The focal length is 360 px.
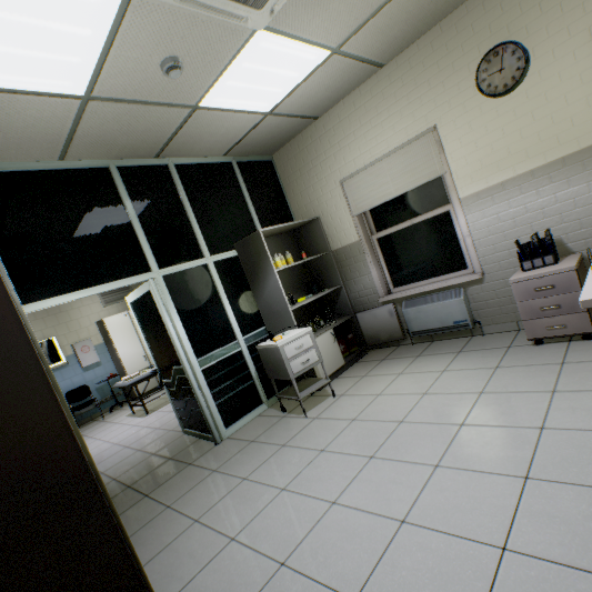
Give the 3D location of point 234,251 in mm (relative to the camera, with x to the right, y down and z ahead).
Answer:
(-808, -569, 4691)

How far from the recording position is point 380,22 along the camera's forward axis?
11.0ft

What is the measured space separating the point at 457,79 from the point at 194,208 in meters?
3.16

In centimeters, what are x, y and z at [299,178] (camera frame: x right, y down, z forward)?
(4, -173, 540)

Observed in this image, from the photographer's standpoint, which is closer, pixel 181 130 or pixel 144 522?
pixel 144 522

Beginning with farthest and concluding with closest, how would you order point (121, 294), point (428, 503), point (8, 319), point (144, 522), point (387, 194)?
point (121, 294) → point (387, 194) → point (144, 522) → point (428, 503) → point (8, 319)

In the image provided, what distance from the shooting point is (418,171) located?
167 inches

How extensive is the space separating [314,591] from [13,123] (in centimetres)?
369

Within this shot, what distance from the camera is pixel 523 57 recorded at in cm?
339

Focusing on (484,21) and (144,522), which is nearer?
(144,522)

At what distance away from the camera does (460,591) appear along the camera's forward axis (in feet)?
4.69

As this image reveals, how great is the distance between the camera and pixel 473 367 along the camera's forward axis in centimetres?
351

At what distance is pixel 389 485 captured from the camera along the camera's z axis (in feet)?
7.30

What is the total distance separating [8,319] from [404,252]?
14.8 ft

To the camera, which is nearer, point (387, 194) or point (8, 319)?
point (8, 319)

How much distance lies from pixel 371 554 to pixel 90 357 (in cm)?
826

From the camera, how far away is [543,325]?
3378 mm

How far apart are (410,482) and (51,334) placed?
849 cm

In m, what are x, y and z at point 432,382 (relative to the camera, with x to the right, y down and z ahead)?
(1.34, 0.86, 3.50)

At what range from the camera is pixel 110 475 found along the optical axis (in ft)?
13.5

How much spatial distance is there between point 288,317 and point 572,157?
3.19 meters

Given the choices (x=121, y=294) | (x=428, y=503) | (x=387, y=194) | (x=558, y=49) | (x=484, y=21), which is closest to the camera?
(x=428, y=503)

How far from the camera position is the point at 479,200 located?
3.96m
